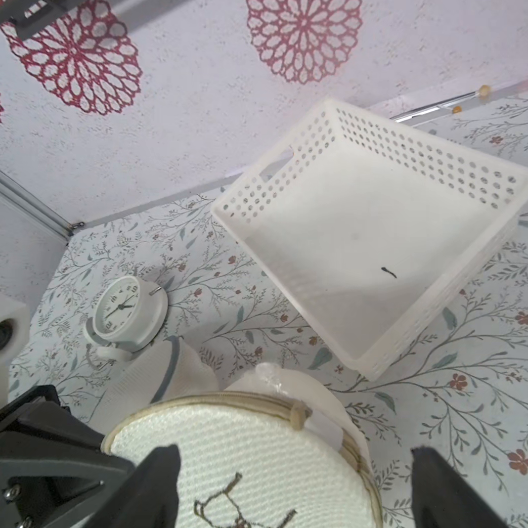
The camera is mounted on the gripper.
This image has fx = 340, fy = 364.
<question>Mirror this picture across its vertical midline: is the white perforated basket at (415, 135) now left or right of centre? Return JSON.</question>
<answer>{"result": "left"}</answer>
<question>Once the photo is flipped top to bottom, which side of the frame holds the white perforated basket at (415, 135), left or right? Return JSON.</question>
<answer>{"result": "right"}</answer>
